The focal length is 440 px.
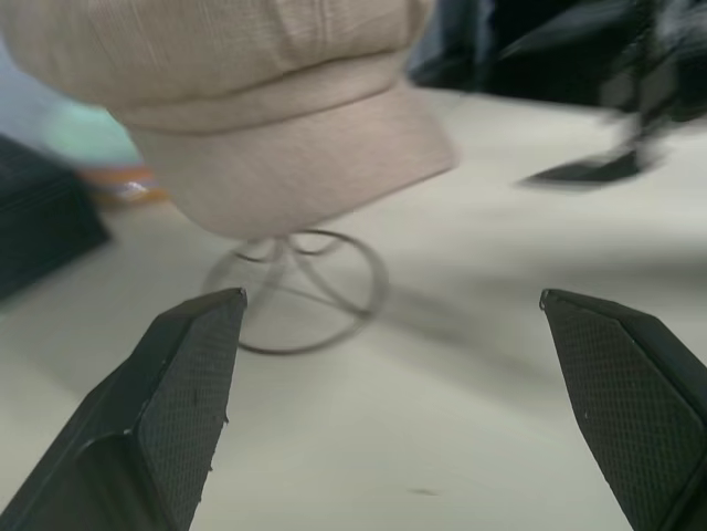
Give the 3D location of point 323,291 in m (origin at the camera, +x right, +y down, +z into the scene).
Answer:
(-0.025, 0.020, 0.354)

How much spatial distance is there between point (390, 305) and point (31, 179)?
1.028ft

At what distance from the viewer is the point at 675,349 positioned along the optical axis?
0.229ft

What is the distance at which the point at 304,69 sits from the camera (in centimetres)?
16.9

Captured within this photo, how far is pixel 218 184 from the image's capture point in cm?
18.3

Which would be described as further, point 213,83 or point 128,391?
point 213,83

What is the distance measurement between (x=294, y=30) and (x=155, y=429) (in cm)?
13.8

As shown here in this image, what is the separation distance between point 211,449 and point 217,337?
0.021 meters

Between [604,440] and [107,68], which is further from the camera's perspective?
[107,68]

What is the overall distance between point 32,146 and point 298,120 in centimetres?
41.9

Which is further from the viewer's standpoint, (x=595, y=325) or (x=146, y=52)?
(x=146, y=52)

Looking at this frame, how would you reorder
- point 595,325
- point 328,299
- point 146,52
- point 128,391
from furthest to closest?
point 328,299 → point 146,52 → point 595,325 → point 128,391

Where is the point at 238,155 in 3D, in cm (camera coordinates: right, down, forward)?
(-4.8, -4.6, 18.1)

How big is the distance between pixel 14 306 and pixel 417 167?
0.369 metres

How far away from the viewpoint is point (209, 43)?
147 mm

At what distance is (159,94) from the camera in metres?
0.162

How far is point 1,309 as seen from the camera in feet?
1.187

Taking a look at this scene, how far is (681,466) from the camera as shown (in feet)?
0.202

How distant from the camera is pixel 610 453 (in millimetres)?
77

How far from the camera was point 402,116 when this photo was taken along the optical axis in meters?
0.192

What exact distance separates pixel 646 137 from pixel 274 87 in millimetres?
194

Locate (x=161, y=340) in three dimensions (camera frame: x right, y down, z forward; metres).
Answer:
(-0.031, 0.012, 0.070)

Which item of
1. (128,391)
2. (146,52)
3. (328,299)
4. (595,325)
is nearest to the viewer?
(128,391)
